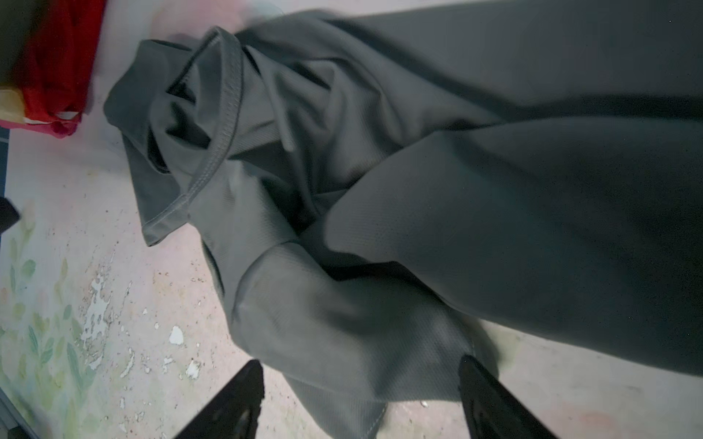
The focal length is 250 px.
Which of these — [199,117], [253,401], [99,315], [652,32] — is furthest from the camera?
[99,315]

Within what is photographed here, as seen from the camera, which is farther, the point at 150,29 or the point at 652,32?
the point at 150,29

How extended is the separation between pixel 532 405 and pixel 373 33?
0.23 meters

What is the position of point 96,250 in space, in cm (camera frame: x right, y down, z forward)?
(-31.6, 2.4, 29.9)

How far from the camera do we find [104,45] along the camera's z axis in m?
0.29

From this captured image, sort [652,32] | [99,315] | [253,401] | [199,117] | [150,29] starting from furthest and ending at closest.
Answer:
[99,315], [150,29], [199,117], [652,32], [253,401]

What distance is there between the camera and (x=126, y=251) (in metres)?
0.27

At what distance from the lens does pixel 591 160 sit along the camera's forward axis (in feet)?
0.35

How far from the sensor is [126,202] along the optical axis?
0.901ft

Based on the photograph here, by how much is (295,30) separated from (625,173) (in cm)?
21.0

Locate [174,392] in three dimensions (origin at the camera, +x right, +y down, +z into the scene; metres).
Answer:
(-0.180, 0.150, 0.242)

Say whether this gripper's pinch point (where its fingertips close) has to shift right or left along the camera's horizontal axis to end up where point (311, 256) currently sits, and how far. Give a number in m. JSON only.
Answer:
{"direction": "left", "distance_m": 0.023}

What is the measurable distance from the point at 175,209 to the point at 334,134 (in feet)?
0.55

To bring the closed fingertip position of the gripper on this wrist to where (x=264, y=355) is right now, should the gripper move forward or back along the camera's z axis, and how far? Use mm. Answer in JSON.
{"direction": "forward", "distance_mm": 33}

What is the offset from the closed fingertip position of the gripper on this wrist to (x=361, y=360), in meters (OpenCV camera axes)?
(0.003, 0.005, 0.017)

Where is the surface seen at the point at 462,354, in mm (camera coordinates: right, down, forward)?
(51, 57, 120)

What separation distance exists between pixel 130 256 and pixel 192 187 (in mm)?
164

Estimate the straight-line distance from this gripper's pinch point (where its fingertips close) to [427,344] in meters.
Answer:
0.04

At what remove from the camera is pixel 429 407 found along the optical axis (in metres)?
0.15

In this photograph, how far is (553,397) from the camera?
0.13 meters

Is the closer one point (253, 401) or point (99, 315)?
point (253, 401)

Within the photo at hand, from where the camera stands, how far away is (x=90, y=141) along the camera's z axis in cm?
30.5

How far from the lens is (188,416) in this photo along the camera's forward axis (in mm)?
233

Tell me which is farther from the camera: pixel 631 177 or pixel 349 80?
pixel 349 80

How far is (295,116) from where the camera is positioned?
15.7cm
